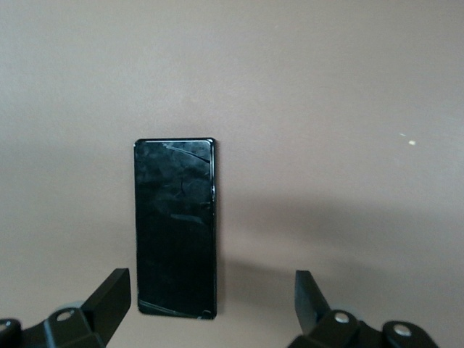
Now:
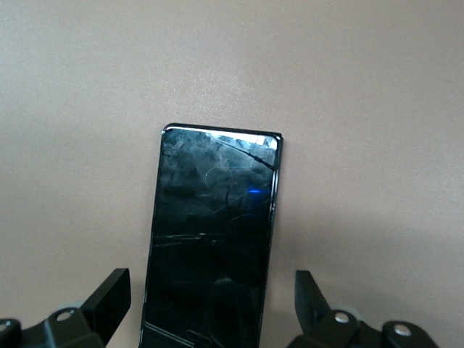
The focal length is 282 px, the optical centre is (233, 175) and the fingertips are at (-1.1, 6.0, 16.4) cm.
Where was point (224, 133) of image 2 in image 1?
[174, 142]
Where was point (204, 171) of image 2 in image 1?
[164, 169]
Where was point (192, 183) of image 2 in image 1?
[157, 178]
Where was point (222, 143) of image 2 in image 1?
[174, 149]
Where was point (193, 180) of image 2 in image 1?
[158, 176]
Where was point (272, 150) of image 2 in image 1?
[207, 149]
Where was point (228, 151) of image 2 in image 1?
[179, 154]
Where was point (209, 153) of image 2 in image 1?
[166, 157]
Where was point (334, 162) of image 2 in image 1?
[265, 154]
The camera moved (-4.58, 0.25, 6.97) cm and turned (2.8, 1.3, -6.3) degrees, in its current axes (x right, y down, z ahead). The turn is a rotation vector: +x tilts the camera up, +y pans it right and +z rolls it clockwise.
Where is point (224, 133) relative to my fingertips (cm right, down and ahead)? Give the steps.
Same point in image 1: (174, 142)
Lens distortion: small
With the camera's turn undone = (174, 142) rotated by (-2.8, -1.3, 6.3) degrees = (171, 149)
Parallax in x = 171 − 224 = -53 px
Pixels from centre = 171 − 233 = -62 px
Depth = (focal length × move right − pixels from centre × move ahead) ÷ parallax = (282 × (-4.58) − (-62) × 6.97) ÷ (-53) = (-1291.56 − (-432.14)) ÷ (-53) = -859.42 ÷ (-53) = 16.2 cm
Right of the camera = (x − centre x) × depth ÷ focal length = (224 − 233) × 16.2 ÷ 282 = -0.5 cm
Down from the camera = (y − centre y) × depth ÷ focal length = (133 − 175) × 16.2 ÷ 282 = -2.4 cm
Offset = (right, down, depth) − fingertips = (-0.5, -2.4, 16.2) − (-1.1, 6.0, 16.4) = (0.6, -8.4, -0.2) cm
Between the fingers? no
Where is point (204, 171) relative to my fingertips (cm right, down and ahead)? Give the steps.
Same point in image 1: (164, 169)
Lens distortion: small
With the camera's turn undone = (164, 169) rotated by (-2.8, -1.3, 6.3) degrees = (158, 175)
Parallax in x = 158 − 204 = -46 px
Pixels from centre = 158 − 233 = -75 px
Depth = (focal length × move right − pixels from centre × move ahead) ÷ parallax = (282 × (-4.58) − (-75) × 6.97) ÷ (-46) = (-1291.56 − (-522.75)) ÷ (-46) = -768.81 ÷ (-46) = 16.7 cm
Right of the camera = (x − centre x) × depth ÷ focal length = (204 − 233) × 16.7 ÷ 282 = -1.7 cm
Down from the camera = (y − centre y) × depth ÷ focal length = (171 − 175) × 16.7 ÷ 282 = -0.2 cm
Offset = (right, down, depth) − fingertips = (-1.7, -0.2, 16.7) − (-1.1, 6.0, 16.4) = (-0.6, -6.2, 0.3) cm
Between the fingers? no
